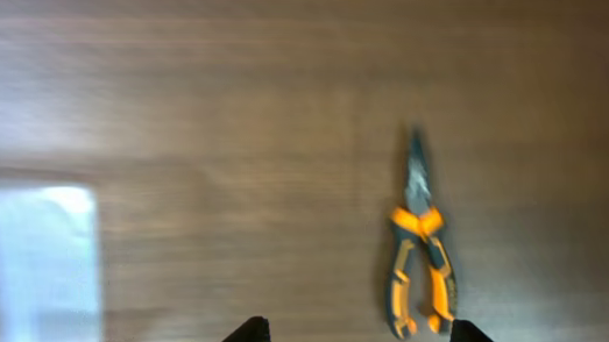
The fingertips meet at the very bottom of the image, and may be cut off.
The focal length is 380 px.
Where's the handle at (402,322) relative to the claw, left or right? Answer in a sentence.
Aligning the TCP with the handle at (402,322) requires a shift to the right.
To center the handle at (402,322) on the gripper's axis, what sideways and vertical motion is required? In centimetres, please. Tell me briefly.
Move 3.1 centimetres to the right and 13.8 centimetres down.
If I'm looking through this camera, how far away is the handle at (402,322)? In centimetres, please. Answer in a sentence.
Relative to the camera, the handle at (402,322) sits at a depth of 29.1 centimetres.
